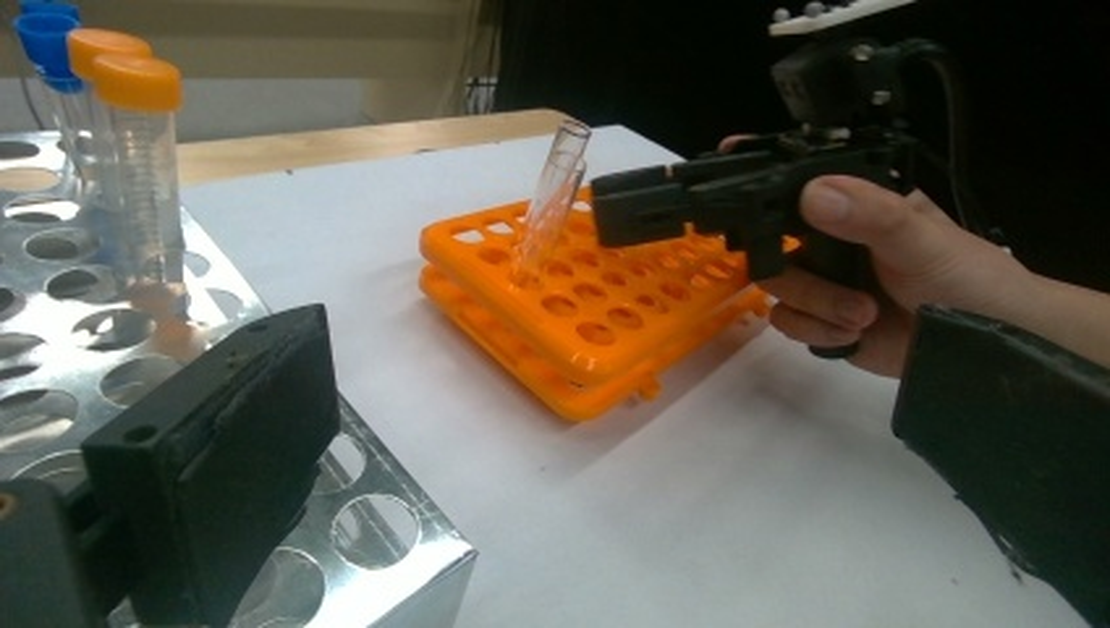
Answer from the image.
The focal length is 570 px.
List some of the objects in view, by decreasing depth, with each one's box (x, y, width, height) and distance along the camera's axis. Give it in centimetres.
- orange test tube rack: [419, 188, 351, 233]; 25.8 cm
- clear glass test tube: [510, 120, 82, 165]; 22.9 cm
- clear glass test tube: [13, 10, 73, 194]; 17.2 cm
- clear glass test tube: [94, 52, 92, 241]; 16.3 cm

